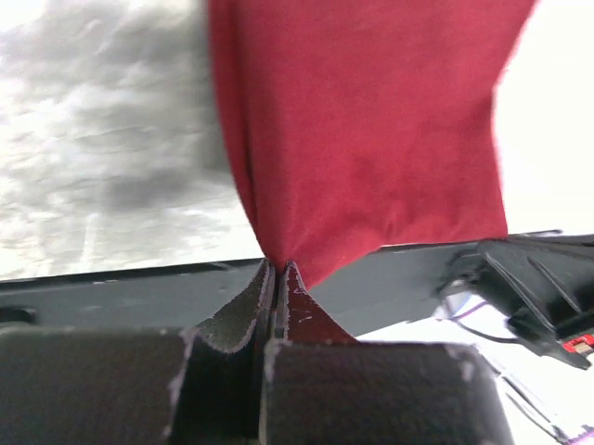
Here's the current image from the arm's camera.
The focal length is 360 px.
Tell me the distance between the surface at (290, 105) and the cloth at (362, 130). Measure in centimeters. Tell me briefly.
=> Around 5.7 centimeters, point to point.
From this vantage point, how far off is the surface at (115, 165) (centimeters)? Tell me briefly.
=> It's 16.1 centimeters away.
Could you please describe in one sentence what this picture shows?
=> A dark gripper is pinching a piece of red fabric above a mottled grey surface, with a dark bar and some cables nearby.
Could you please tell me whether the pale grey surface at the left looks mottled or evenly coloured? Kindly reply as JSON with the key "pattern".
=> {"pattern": "mottled"}
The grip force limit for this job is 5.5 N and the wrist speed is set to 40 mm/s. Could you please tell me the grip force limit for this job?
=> 5.5 N
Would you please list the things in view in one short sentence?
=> A red cloth, dark gripper fingers, a mottled grey surface, a long dark bar and some cables are in view.
